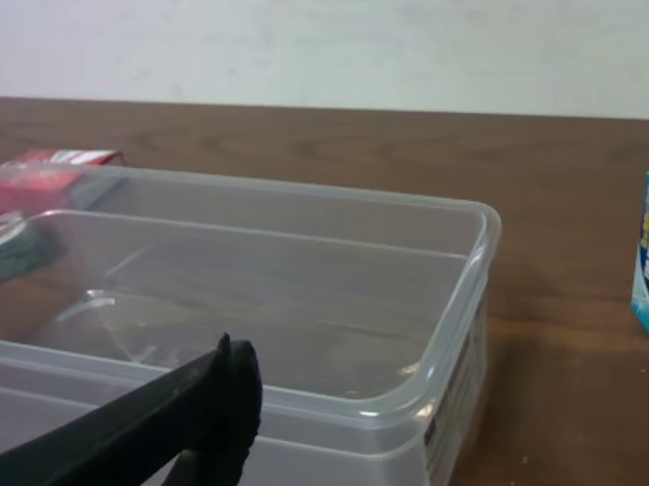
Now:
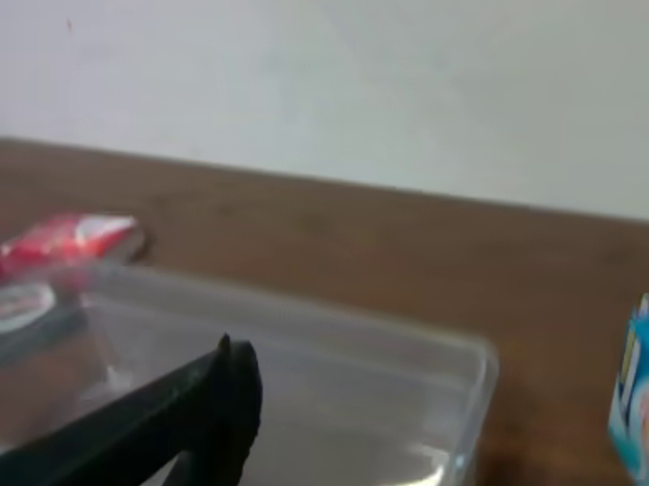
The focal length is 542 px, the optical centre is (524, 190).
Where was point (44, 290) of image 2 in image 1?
[13, 218]
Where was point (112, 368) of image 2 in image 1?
[93, 291]
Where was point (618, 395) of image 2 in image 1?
[640, 262]
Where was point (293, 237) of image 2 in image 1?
[282, 159]
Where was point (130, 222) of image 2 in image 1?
[109, 152]
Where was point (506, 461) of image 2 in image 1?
[520, 344]
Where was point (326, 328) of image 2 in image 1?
[306, 204]
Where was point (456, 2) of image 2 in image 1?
out of view
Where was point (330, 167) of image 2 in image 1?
[317, 92]
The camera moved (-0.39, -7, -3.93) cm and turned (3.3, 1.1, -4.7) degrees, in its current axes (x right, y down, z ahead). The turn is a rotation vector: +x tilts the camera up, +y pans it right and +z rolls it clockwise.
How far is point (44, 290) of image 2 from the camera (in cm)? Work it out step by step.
In image 1: (13, 218)
Lens distortion: too large to triangulate
Depth ≈ 43.6 cm
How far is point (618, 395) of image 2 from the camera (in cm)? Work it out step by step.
In image 1: (640, 262)
Lens distortion: small
Corrected for the turn = (640, 262) rotated by (-3.3, -1.1, 4.7) degrees = (623, 303)
Disparity in y = 303 − 395 = -92 px
Pixels from centre = 303 − 190 = 113 px
Depth = (focal length × move down − pixels from centre × move ahead) / disparity = (542 × (-7) − 113 × (-3.93)) / (-92) = (-3794 − (-444.09)) / (-92) = -3349.91 / (-92) = 36.4 cm
